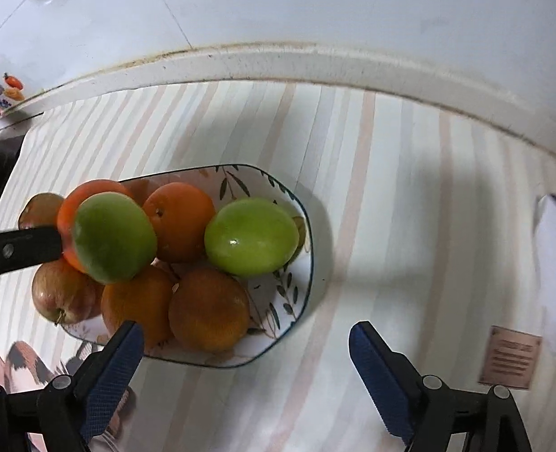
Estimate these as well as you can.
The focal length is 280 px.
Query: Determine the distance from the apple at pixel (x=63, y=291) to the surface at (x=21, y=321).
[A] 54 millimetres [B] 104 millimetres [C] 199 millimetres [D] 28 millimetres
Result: [C]
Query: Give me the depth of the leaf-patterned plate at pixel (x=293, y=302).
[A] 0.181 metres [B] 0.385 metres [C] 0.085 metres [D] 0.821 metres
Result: [A]
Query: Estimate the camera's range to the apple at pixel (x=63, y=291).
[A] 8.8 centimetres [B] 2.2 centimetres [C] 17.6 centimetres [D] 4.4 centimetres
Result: [C]
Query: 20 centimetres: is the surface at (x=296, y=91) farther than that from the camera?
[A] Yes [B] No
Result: [A]
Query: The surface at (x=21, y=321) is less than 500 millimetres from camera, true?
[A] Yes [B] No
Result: [A]
